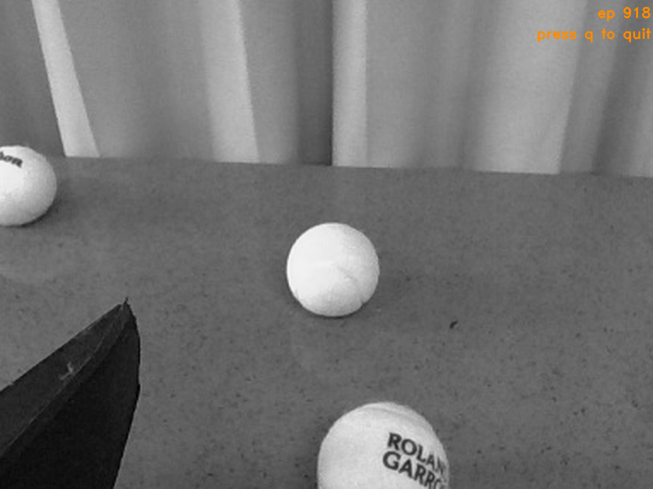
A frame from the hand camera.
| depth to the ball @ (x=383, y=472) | 32.8 centimeters |
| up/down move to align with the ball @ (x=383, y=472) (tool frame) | down: 21.9 centimeters |
